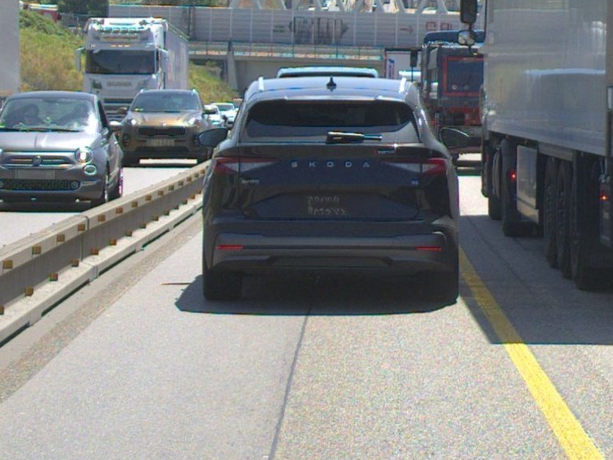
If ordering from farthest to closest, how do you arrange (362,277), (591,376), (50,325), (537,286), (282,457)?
(537,286) → (362,277) → (50,325) → (591,376) → (282,457)

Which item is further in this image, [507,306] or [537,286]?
[537,286]

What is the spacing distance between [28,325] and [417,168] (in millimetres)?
3348

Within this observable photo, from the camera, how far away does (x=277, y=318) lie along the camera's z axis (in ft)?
58.8

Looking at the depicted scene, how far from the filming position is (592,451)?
449 inches

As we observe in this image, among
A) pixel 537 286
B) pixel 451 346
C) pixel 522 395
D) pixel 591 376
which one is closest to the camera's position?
pixel 522 395

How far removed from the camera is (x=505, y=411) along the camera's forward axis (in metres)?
12.9

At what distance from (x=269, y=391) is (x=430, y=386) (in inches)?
34.2

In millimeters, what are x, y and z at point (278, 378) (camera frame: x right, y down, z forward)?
(-143, 765, 14274)

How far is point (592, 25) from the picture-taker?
2054 cm

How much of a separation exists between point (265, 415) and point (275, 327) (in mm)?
4593

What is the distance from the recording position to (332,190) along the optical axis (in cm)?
1819

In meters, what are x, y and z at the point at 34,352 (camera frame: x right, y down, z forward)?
(-1.53, 0.69, 15.48)

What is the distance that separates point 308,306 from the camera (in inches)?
745

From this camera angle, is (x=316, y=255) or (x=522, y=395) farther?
(x=316, y=255)

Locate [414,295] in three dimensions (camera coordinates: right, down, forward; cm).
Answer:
(78, 47, 1978)

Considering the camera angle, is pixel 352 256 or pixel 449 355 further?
pixel 352 256

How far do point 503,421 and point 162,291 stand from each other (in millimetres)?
7951

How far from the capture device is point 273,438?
1186cm

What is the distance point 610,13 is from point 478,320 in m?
2.44

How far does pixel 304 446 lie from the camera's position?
1159cm

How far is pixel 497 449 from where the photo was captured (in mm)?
11734

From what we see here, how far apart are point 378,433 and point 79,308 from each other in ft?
22.4
